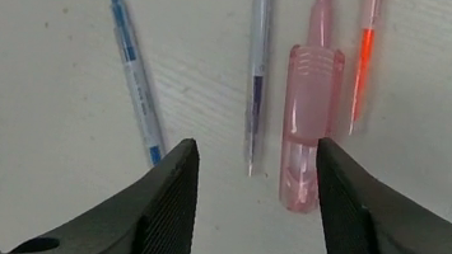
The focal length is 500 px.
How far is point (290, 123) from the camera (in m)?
0.247
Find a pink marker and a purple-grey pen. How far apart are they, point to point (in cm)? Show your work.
Pink marker: pixel (316, 65), depth ≈ 24.4 cm
Purple-grey pen: pixel (261, 8), depth ≈ 25.4 cm
Difference across the image ≈ 3.9 cm
Depth difference = 25.4 − 24.4 = 1.0 cm
Distance = √(difference across the image² + depth difference²) = √(3.9² + 1.0²) = 4.0 cm
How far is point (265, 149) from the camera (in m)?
0.262
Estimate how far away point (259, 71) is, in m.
0.255
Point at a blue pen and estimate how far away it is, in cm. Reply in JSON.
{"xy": [126, 37], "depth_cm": 27.4}
